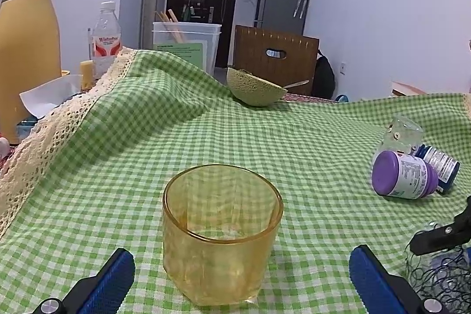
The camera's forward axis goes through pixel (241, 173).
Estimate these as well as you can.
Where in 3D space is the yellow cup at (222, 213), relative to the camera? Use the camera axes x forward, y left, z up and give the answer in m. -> 0.202, 0.013, -0.029
